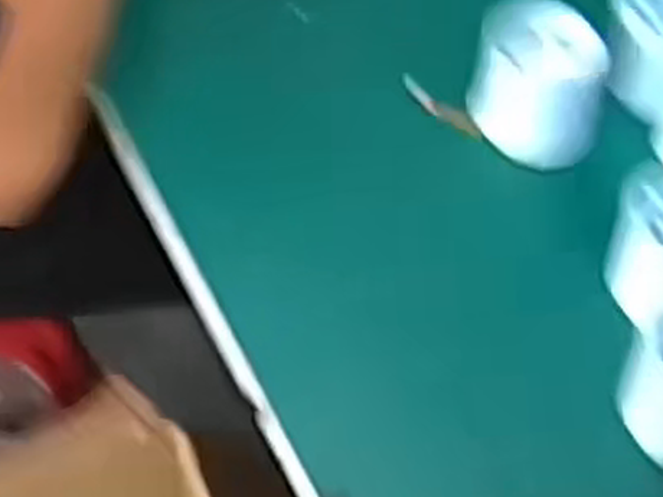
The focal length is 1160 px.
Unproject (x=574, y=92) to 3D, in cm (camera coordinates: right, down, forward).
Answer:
(11.8, -7.6, 55.8)

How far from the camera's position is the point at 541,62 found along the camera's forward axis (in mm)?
562

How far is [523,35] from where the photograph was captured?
1.878 feet

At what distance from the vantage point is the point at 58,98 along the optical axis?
0.58 m

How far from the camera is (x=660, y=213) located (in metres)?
0.48

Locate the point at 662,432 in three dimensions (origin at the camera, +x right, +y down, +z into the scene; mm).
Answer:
(135, 75, 469)

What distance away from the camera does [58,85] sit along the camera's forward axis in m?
0.58

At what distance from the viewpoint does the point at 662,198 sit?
48.8 centimetres

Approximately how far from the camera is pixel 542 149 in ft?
1.85

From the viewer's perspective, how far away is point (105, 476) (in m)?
0.83

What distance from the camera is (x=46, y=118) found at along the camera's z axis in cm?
57.6
